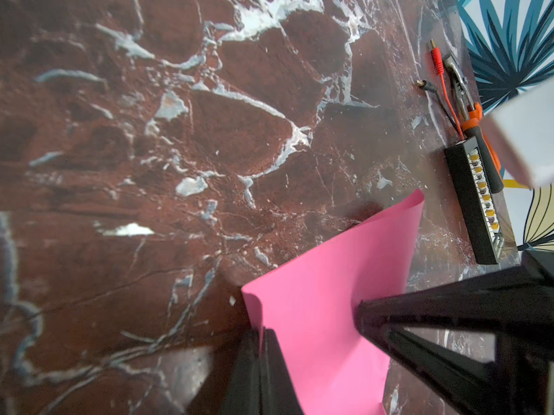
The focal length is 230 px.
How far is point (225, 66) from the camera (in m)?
0.115
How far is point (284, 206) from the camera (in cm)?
12.3
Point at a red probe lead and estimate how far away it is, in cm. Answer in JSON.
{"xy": [437, 59], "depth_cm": 31.5}
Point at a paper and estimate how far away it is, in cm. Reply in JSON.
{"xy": [303, 300], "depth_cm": 11.7}
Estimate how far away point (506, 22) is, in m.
0.466
